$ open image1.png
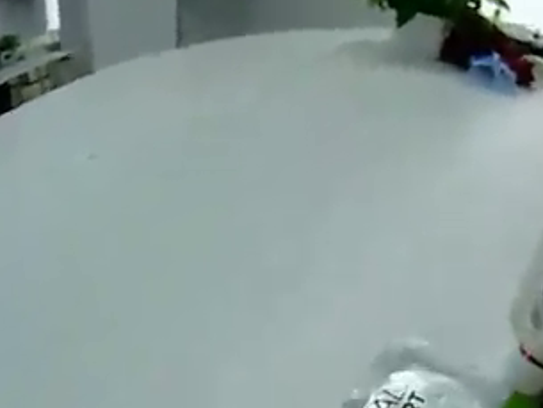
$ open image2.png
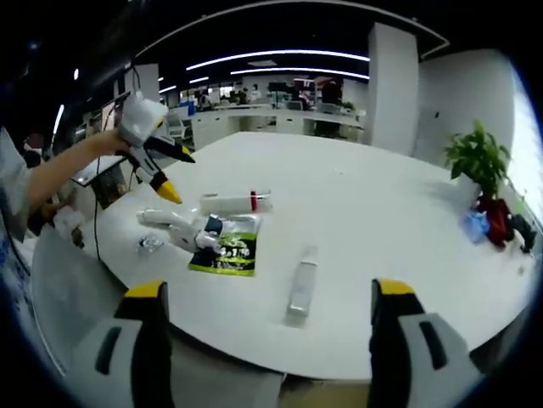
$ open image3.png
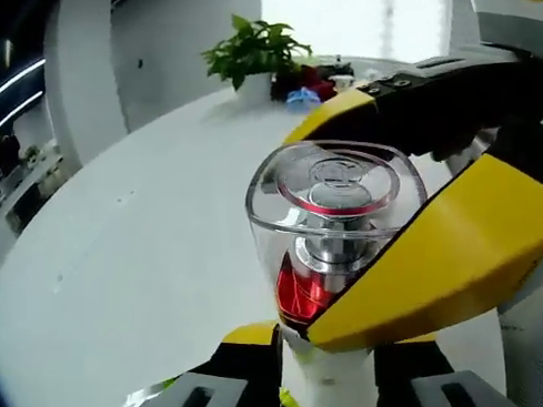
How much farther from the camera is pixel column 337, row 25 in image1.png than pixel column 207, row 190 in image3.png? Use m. 1.967
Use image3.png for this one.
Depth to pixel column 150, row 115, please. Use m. 2.542
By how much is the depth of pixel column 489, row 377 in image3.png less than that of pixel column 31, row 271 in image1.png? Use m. 0.145
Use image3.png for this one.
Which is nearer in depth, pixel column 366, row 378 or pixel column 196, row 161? pixel column 366, row 378
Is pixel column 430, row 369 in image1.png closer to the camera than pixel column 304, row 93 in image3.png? yep
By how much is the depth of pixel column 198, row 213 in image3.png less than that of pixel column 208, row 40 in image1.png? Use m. 2.605
